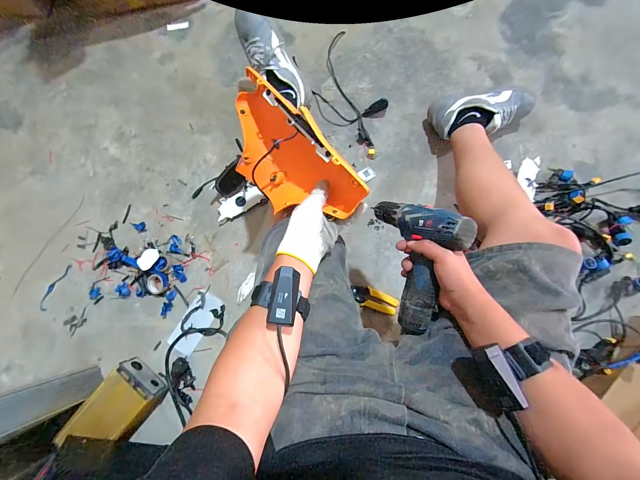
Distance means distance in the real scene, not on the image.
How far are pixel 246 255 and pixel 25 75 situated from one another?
903 millimetres

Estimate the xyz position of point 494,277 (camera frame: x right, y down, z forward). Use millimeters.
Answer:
(269, 59, 423)

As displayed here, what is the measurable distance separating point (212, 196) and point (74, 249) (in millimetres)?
404

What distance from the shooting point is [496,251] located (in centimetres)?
45.4

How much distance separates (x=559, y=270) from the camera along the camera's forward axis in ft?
1.318

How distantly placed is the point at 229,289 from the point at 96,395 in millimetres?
366

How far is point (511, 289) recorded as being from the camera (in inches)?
16.06

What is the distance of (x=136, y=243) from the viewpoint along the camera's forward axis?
29.89 inches

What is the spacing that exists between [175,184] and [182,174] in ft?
0.112

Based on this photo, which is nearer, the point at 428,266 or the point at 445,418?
the point at 445,418

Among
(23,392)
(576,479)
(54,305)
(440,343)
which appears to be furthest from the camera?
(54,305)

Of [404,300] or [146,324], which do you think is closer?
[404,300]

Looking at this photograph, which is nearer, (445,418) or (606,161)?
(445,418)

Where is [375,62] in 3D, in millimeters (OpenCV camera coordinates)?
(164, -527, 816)

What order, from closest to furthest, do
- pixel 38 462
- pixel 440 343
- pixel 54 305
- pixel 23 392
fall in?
pixel 440 343
pixel 23 392
pixel 38 462
pixel 54 305

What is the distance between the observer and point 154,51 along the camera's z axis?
0.827 metres

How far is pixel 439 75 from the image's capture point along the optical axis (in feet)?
2.599

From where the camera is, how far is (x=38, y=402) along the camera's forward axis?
0.568m

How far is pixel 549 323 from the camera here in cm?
38.1

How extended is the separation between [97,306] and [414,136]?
99.1 cm

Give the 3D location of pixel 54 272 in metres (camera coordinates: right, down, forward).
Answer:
(-0.721, 0.088, 0.746)

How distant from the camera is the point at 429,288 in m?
0.413

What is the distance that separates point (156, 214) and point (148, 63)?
0.447 meters
